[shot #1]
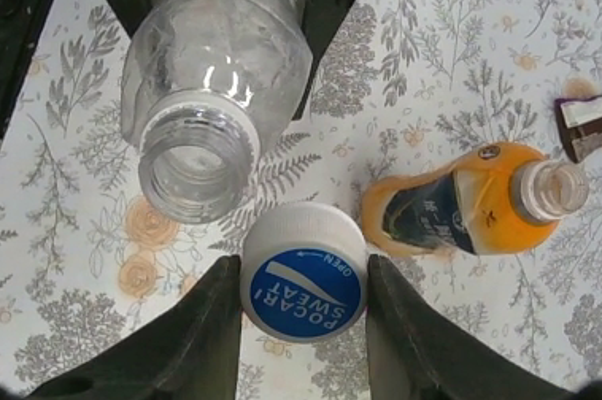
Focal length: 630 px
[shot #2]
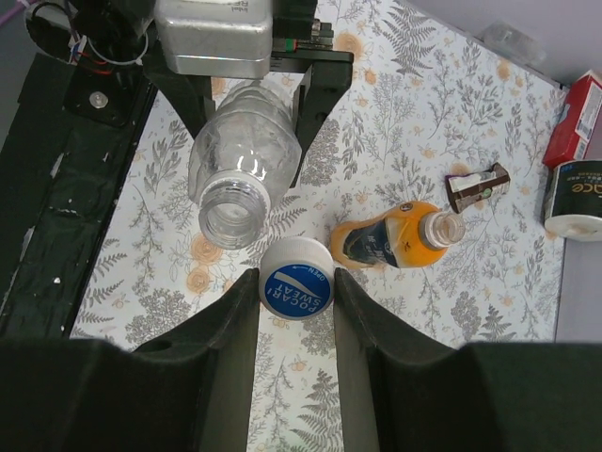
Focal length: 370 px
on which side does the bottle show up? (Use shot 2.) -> right
